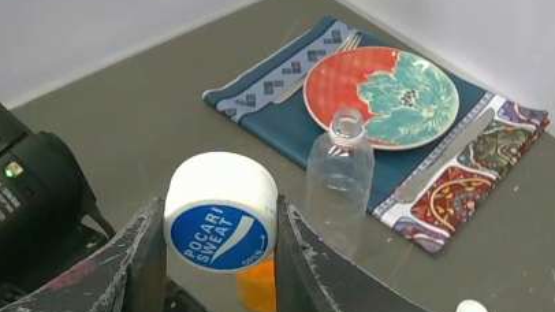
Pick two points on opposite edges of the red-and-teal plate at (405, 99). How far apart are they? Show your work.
True size ≈ 21.5 cm
Edges: (313, 69), (451, 123)
Size in pixels = √((451 − 313)² + (123 − 69)²) = 148 px
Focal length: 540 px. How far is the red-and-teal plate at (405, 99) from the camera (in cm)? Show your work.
Distance from the camera = focal length × true size / size in pixels = 540 × 21.5 / 148 = 78.4 cm
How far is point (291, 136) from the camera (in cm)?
74.8
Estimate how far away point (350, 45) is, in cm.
88.0
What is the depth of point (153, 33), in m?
0.999
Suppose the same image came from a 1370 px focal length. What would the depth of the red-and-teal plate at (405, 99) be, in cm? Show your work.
Distance from the camera = focal length × true size / size in pixels = 1370 × 21.5 / 148 = 199.0 cm
